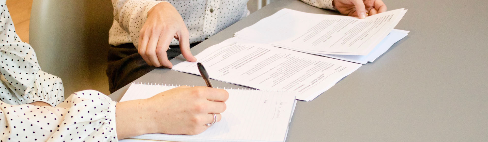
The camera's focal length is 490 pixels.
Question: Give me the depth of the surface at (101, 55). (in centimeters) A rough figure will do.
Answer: about 105cm

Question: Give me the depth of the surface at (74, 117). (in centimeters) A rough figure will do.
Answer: about 58cm

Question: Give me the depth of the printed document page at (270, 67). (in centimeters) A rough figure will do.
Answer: about 76cm

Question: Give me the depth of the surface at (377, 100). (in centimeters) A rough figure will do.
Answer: about 65cm

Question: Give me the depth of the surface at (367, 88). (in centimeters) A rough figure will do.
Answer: about 69cm

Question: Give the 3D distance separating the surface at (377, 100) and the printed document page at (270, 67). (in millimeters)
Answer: about 178mm

